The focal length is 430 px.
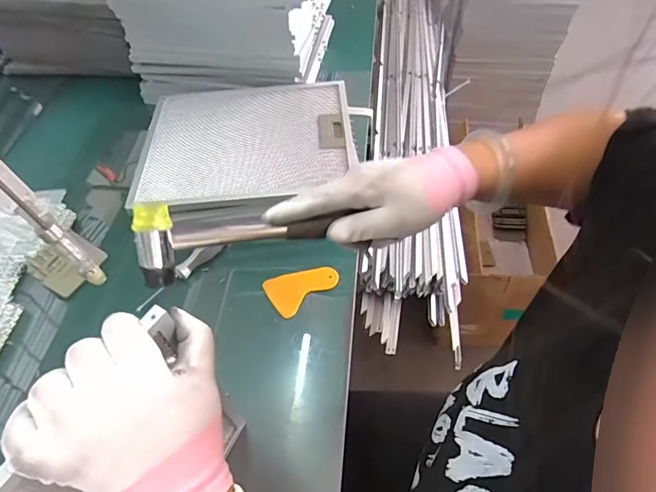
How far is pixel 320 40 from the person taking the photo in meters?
0.893

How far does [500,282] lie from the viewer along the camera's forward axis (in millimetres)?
904

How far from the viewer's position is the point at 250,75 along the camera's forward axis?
83.8 centimetres

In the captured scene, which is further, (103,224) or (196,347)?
(103,224)

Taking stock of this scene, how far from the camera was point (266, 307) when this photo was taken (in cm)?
61.0

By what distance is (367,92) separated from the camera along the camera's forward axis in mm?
1010

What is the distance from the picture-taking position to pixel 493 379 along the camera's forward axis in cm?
29.4

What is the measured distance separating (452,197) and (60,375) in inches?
11.82

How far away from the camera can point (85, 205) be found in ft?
4.876

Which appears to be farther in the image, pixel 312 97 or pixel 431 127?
pixel 431 127

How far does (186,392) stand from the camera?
0.925ft

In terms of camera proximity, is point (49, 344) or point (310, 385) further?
point (49, 344)

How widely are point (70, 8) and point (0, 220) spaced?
1.430 ft

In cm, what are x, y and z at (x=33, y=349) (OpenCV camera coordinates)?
(-40.1, 14.1, 61.3)

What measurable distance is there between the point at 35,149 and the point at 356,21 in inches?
39.56

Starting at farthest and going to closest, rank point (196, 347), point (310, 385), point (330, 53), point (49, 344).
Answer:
point (330, 53) → point (49, 344) → point (310, 385) → point (196, 347)

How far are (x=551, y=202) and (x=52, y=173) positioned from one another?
4.953 ft

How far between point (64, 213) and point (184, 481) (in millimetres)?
583

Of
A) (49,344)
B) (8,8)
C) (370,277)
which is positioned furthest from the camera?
(8,8)

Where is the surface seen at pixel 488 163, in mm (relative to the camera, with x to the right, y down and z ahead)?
(138, -70, 365)

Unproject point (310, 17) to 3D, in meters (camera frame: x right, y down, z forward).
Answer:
(-0.032, -0.431, 0.819)

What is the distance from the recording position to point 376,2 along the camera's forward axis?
4.104 ft

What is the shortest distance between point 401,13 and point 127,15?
77.1 cm
